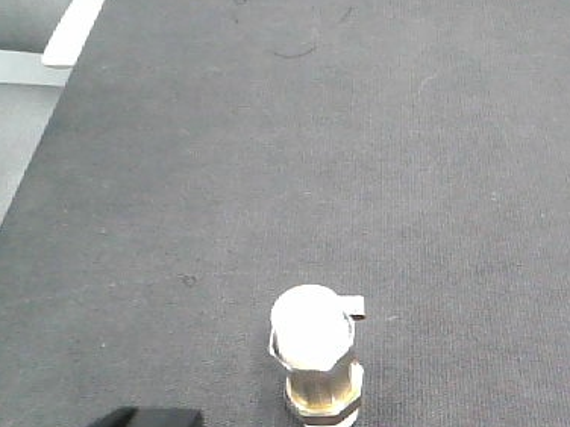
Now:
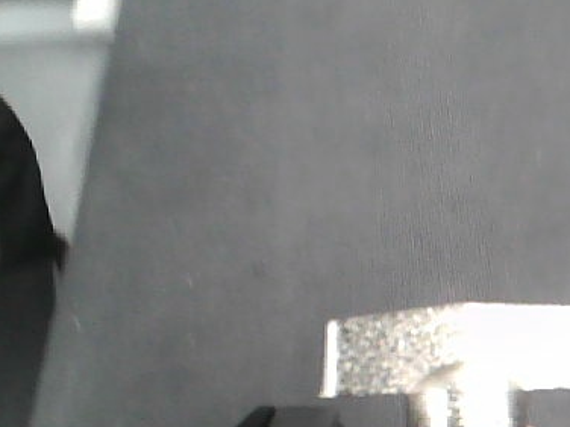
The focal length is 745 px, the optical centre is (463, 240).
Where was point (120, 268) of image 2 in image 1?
[40, 269]
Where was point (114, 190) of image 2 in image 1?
[49, 194]
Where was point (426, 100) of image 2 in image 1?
[386, 139]
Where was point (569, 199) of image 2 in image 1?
[521, 239]
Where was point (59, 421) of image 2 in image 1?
out of view
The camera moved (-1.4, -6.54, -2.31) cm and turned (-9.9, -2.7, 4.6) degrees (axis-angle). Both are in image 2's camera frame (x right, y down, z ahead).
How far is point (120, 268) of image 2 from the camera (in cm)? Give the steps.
Match in image 1: (40, 269)
Lens distortion: small
With the camera's turn undone = (40, 269) rotated by (9.9, 2.7, -4.6) degrees = (82, 173)
Parallax in y = 173 - 268 = -95 px
Pixels from centre = 173 - 240 = -67 px
Depth = (focal length · move down - pixels from centre · move ahead) / parallax = (745 · (-6.54) - (-67) · (-2.31)) / (-95) = (-4872.3 - 154.77) / (-95) = -5027.07 / (-95) = 52.9 cm
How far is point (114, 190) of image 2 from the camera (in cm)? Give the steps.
Match in image 1: (49, 194)
Lens distortion: small
With the camera's turn undone = (49, 194) rotated by (9.9, 2.7, -4.6) degrees = (78, 97)
Parallax in y = 97 - 190 = -93 px
Pixels from centre = 97 - 240 = -143 px
Depth = (focal length · move down - pixels from centre · move ahead) / parallax = (745 · (-6.54) - (-143) · (-2.31)) / (-93) = (-4872.3 - 330.33) / (-93) = -5202.63 / (-93) = 55.9 cm
